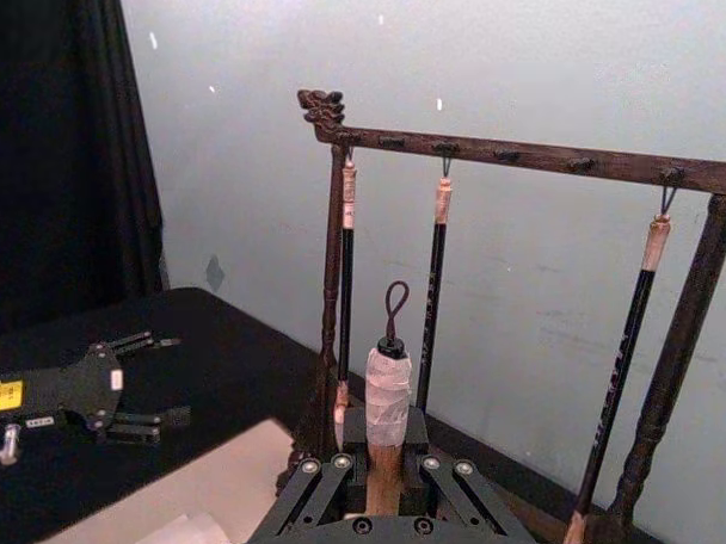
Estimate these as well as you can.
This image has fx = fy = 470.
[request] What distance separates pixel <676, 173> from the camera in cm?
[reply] 20.9 centimetres
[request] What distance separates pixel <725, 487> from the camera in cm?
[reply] 37.8 centimetres
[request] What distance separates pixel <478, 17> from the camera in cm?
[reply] 42.1 centimetres
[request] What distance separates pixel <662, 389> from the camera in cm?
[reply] 23.8 centimetres
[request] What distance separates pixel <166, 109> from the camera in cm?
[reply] 84.3 centimetres
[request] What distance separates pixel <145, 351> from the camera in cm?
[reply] 43.8 centimetres
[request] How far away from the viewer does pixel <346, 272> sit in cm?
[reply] 37.1 centimetres
